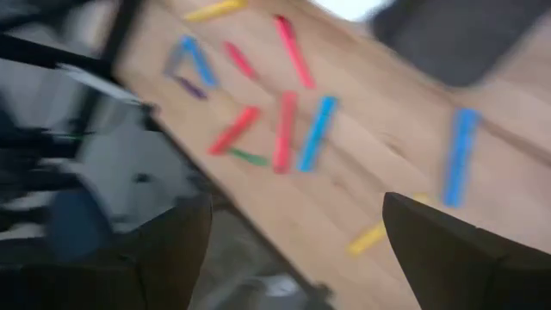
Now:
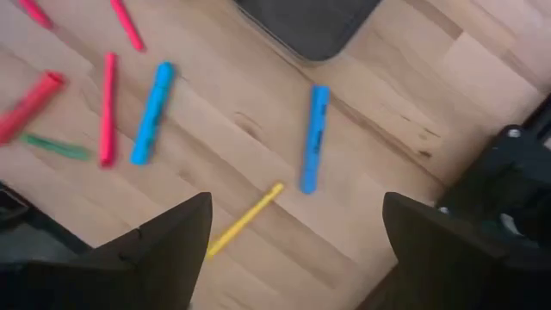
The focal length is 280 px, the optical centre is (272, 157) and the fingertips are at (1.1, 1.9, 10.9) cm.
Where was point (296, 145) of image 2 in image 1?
[438, 162]
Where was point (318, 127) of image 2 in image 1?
[463, 146]
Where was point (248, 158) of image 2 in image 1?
[392, 172]
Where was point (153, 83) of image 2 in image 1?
[317, 112]
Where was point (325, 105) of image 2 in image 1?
[472, 127]
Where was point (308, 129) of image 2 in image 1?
[451, 148]
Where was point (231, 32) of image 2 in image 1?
[382, 70]
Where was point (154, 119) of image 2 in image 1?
[316, 138]
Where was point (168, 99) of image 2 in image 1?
[328, 123]
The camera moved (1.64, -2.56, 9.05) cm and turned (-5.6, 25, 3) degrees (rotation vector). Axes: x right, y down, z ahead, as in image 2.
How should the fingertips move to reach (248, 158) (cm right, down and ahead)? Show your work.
Same point in image 1: (392, 172)
Lens distortion: small
Corrected for the turn = (392, 172) rotated by (5.6, -25, -3) degrees = (263, 141)
Parallax in y = 141 - 158 = -17 px
Pixels from centre = 141 - 157 = -16 px
Depth = (focal length × move down - pixels from centre × move ahead) / parallax = (280 × (-2.56) - (-16) × 9.05) / (-17) = (-716.8 - (-144.8)) / (-17) = -572 / (-17) = 33.6 cm
Right of the camera = (x - centre x) × depth / focal length = (248 - 272) × 33.6 / 280 = -2.9 cm
Down from the camera = (y - centre y) × depth / focal length = (158 - 157) × 33.6 / 280 = 0.1 cm
From the fingertips = (right, down, depth) - fingertips = (-2.9, 0.1, 33.6) - (1.1, 1.9, 10.9) = (-4.0, -1.8, 22.7) cm
If I closed now, would that point be between the fingertips? no
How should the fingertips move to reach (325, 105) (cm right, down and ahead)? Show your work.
Same point in image 1: (472, 127)
Lens distortion: small
Corrected for the turn = (472, 127) rotated by (5.6, -25, -3) degrees = (324, 100)
Parallax in y = 100 - 105 = -5 px, too small to triangulate
Depth ≈ 30.9 cm
Right of the camera = (x - centre x) × depth / focal length = (325 - 272) × 30.9 / 280 = 5.8 cm
Down from the camera = (y - centre y) × depth / focal length = (105 - 157) × 30.9 / 280 = -5.7 cm
From the fingertips = (right, down, depth) - fingertips = (5.8, -5.7, 30.9) - (1.1, 1.9, 10.9) = (4.7, -7.6, 20.0) cm
If I closed now, would that point be between the fingertips? no
